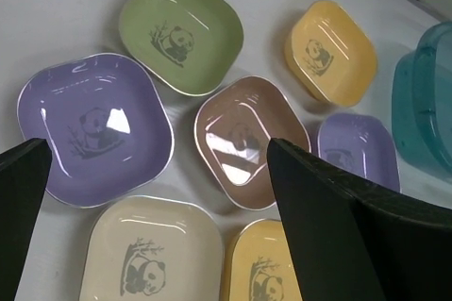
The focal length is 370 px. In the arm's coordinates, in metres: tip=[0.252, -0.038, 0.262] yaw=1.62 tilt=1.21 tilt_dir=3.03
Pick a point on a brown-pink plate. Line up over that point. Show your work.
Brown-pink plate: pixel (237, 122)
Where the gripper would land: (73, 188)
Error right in the picture ≈ 0.196 m
Error up in the picture ≈ 0.086 m
Picture right, in the arm's axes = (cos(yaw), sin(yaw)) = (cos(1.62), sin(1.62)) = (-0.049, 0.999)
Picture up, in the arm's axes = (-sin(yaw), cos(yaw)) = (-0.999, -0.049)
Move = error right × picture right + error up × picture up = 0.196 × (-0.049, 0.999) + 0.086 × (-0.999, -0.049) = (-0.096, 0.192) m
Goal = tip + move = (0.252, -0.038) + (-0.096, 0.192) = (0.156, 0.154) m
Distance to move = √((-0.096)² + 0.192²) = 0.215 m
Lined up to begin with (within 0.02 m)? 0.215 ≥ 0.02, so no
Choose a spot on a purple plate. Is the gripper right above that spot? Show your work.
Purple plate: pixel (94, 106)
Where the gripper would land: (73, 188)
Error right in the picture ≈ 0.017 m
Error up in the picture ≈ 0.088 m
Picture right, in the arm's axes = (cos(yaw), sin(yaw)) = (cos(1.62), sin(1.62)) = (-0.049, 0.999)
Picture up, in the arm's axes = (-sin(yaw), cos(yaw)) = (-0.999, -0.049)
Move = error right × picture right + error up × picture up = 0.017 × (-0.049, 0.999) + 0.088 × (-0.999, -0.049) = (-0.089, 0.013) m
Goal = tip + move = (0.252, -0.038) + (-0.089, 0.013) = (0.163, -0.025) m
Distance to move = √((-0.089)² + 0.013²) = 0.090 m
Lined up (within 0.02 m)? 0.090 ≥ 0.02, so no
